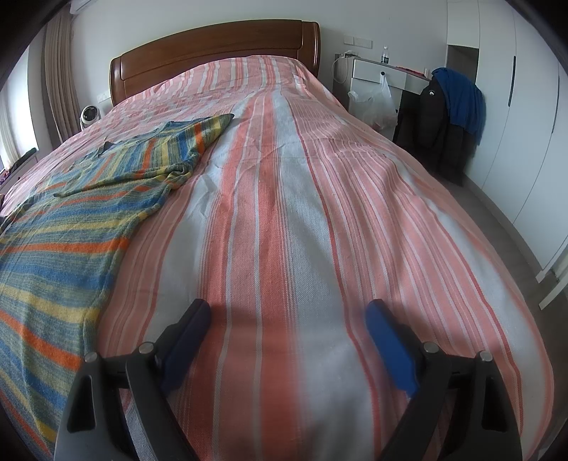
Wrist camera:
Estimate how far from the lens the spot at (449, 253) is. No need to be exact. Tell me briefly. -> Around 0.11 m.
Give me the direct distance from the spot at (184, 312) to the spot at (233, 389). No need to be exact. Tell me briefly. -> About 0.04 m, straight-line.
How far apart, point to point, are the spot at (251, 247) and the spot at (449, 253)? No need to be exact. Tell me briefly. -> Straight line: 0.12 m.
